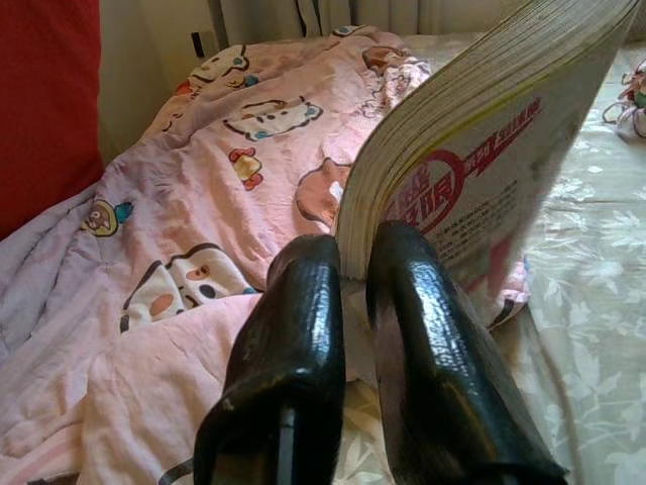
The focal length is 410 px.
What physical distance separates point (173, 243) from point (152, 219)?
0.075m

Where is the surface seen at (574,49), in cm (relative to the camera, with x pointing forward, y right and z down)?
(10.2, 6.6, -4.8)

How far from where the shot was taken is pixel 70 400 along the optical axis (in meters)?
0.416

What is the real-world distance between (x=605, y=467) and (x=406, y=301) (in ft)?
1.408

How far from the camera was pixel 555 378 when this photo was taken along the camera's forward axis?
42.3 cm

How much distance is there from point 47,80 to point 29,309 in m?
0.311

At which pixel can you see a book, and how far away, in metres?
(474, 152), 0.111 metres

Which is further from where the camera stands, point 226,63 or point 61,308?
point 226,63

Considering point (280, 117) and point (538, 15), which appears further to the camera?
point (280, 117)

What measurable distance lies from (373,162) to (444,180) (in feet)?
0.098

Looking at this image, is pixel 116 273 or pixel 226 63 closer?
pixel 116 273

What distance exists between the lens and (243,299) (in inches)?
16.76

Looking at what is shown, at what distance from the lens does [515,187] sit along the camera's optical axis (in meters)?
0.145

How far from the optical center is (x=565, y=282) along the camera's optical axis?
0.515m

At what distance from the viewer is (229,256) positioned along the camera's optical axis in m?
0.562

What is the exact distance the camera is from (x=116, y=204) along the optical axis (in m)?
0.671

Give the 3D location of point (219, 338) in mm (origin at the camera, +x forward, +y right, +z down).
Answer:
(383, -94, 95)

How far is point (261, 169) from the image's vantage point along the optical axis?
73.5cm
